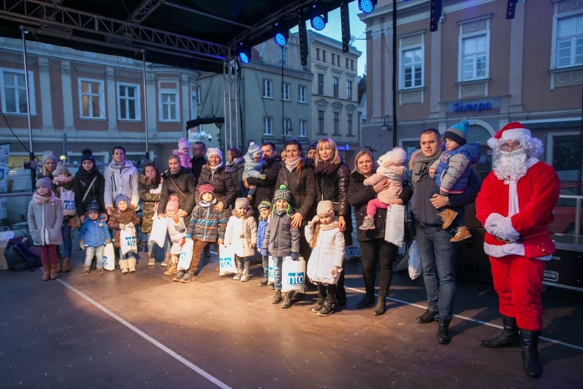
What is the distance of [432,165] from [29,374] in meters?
4.04

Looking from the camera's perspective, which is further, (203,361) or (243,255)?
(243,255)

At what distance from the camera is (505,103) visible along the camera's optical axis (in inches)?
666

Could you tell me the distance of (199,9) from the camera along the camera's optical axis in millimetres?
7719

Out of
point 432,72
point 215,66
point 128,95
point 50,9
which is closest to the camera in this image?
point 50,9

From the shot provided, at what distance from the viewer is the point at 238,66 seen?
1022 cm

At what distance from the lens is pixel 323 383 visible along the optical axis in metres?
3.09

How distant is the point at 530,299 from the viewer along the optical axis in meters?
3.22

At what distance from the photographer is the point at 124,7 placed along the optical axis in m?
7.71

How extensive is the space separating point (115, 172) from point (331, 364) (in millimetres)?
4881

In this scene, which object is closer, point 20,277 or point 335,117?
point 20,277

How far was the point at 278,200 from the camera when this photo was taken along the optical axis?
483cm

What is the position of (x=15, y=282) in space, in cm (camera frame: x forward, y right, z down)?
(605, -423, 135)

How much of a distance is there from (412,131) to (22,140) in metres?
19.5

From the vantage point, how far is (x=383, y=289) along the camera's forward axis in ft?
14.6

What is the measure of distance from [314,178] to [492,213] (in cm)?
205

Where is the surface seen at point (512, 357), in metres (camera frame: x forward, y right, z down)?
(3.47, 1.94, 1.43)

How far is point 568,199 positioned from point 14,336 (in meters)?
7.26

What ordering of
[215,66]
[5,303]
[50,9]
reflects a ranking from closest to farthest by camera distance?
[5,303]
[50,9]
[215,66]

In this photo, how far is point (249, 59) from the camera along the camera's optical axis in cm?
975

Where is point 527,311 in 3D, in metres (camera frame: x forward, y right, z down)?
(3.23, 1.93, 0.95)

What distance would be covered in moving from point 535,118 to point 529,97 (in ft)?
2.92

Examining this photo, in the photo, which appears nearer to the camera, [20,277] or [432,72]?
[20,277]
